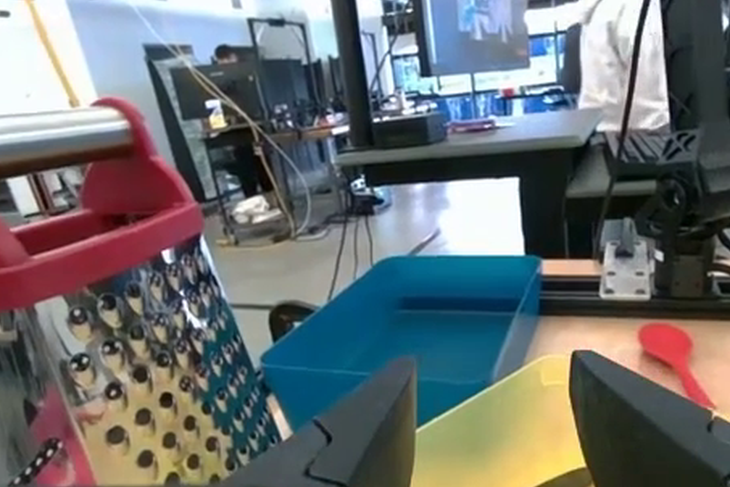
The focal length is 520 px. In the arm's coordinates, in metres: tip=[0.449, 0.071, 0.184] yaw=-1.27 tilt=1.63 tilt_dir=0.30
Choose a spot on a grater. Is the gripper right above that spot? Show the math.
Grater: at (66, 291)
Going straight down, the gripper lands: below the picture
Offset right in the picture ≈ -0.157 m
Offset up in the picture ≈ 0.091 m
Picture right, in the arm's axes = (cos(yaw), sin(yaw)) = (cos(-1.27), sin(-1.27)) = (0.296, -0.955)
Picture up, in the arm's axes = (-sin(yaw), cos(yaw)) = (0.955, 0.296)
Move = offset right * picture right + offset up * picture up = -0.157 * (0.296, -0.955) + 0.091 * (0.955, 0.296) = (0.040, 0.177) m
New position = tip + move = (0.449, 0.071) + (0.040, 0.177) = (0.489, 0.248) m
Distance to move = sqrt(0.040^2 + 0.177^2) = 0.181 m
Lined up (within 0.02 m)? 0.181 >= 0.02, so no
